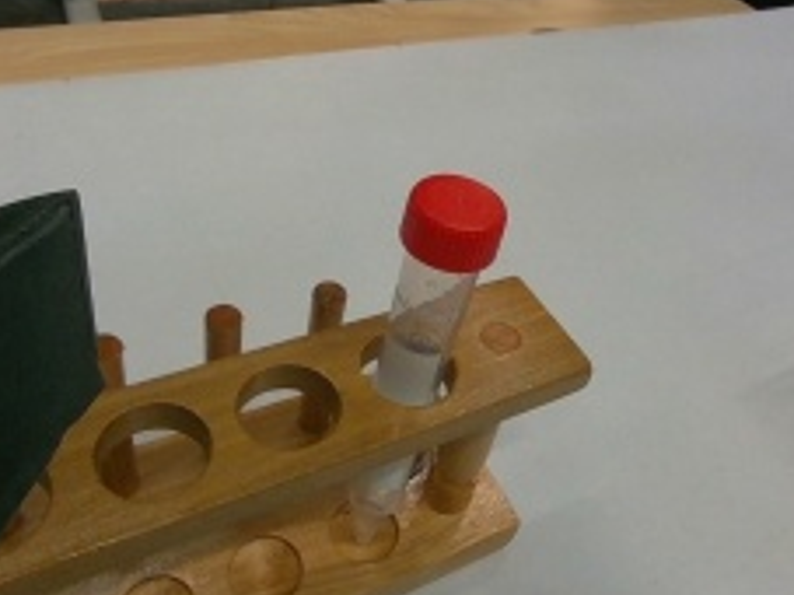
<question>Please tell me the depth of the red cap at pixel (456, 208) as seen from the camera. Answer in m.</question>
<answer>around 0.15 meters</answer>
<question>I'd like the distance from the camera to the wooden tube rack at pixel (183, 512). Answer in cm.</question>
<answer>around 14 centimeters</answer>
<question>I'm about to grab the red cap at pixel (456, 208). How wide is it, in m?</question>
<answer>around 0.02 meters</answer>
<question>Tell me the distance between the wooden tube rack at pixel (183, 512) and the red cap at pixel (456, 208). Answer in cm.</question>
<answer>around 8 centimeters</answer>
